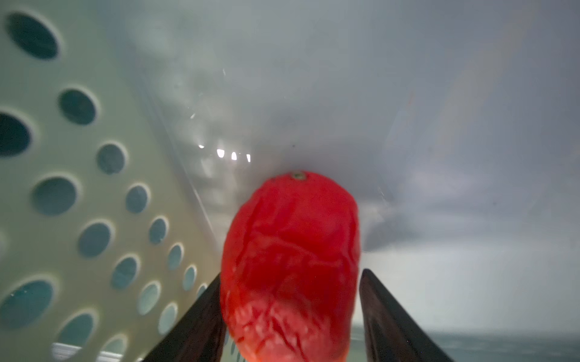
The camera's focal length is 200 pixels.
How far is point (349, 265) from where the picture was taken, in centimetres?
7.2 cm or so.
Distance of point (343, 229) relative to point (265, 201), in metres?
Somewhere around 0.030 m.
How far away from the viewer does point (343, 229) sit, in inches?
Somewhere near 2.9 in.
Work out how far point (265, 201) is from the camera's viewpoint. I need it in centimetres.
It's roughly 7.5 cm from the lens.
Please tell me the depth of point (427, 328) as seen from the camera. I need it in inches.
Estimated at 5.1 in.
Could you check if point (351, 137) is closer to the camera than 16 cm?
yes
